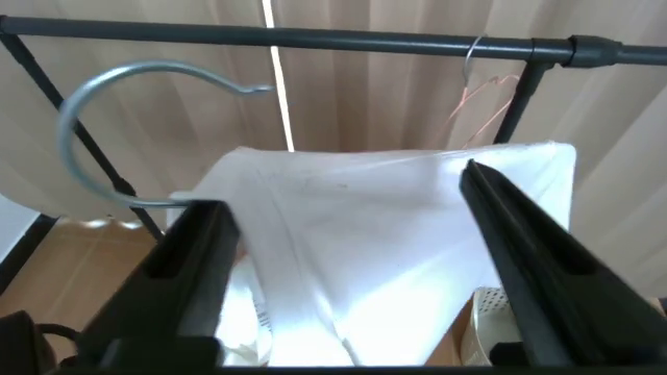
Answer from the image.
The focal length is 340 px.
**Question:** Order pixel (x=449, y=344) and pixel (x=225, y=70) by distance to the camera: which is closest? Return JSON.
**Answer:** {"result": "pixel (x=225, y=70)"}

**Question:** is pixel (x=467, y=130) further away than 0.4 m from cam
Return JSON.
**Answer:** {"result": true}

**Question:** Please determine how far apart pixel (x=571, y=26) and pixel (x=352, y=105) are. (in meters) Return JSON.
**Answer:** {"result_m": 0.432}

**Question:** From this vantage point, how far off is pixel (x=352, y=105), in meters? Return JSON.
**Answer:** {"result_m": 0.792}

